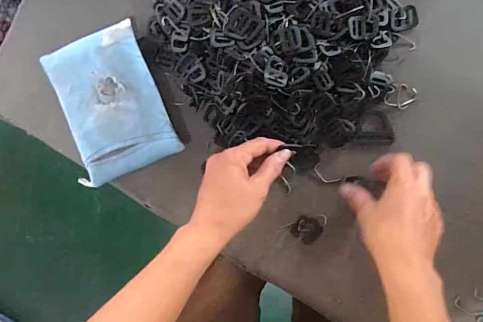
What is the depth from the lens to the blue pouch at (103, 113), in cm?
43.2
